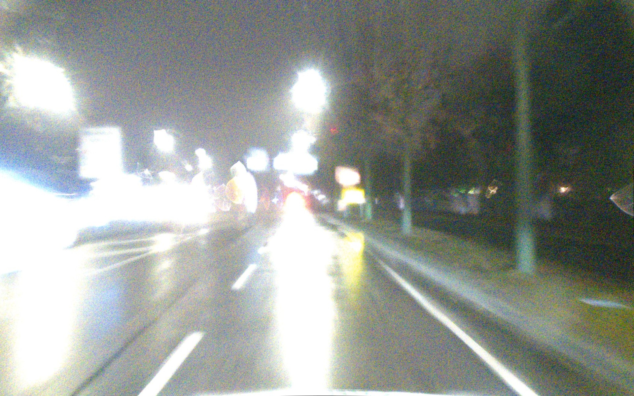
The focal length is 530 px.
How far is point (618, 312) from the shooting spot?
660cm

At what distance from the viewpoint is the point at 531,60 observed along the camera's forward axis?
11974 millimetres

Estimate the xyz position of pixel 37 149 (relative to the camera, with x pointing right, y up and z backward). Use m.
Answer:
(-11.26, 1.70, -21.09)

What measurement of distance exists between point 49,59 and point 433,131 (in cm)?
1461

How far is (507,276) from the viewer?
948cm

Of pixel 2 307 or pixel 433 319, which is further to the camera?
pixel 2 307

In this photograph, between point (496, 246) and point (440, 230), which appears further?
point (440, 230)

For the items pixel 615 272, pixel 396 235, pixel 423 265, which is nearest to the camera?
pixel 615 272

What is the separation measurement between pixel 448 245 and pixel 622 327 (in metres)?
10.3

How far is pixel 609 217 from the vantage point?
28.3 meters

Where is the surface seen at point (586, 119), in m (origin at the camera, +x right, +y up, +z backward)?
(12.64, 3.44, -25.45)

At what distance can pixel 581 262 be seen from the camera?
10964mm

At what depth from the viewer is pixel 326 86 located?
28067 millimetres

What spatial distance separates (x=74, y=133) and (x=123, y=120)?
1986 mm

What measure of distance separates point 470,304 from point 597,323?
7.04 feet

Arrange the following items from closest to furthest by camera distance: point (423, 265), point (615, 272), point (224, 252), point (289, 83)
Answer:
point (615, 272) → point (423, 265) → point (224, 252) → point (289, 83)

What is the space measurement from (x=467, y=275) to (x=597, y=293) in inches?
86.8

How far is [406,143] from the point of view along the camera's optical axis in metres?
19.5

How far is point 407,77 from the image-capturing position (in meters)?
16.7

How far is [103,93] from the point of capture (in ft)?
71.1

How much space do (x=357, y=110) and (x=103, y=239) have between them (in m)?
17.0

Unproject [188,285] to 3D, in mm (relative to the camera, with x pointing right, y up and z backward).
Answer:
(-2307, -1485, -9178)

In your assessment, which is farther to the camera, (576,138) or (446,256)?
(576,138)
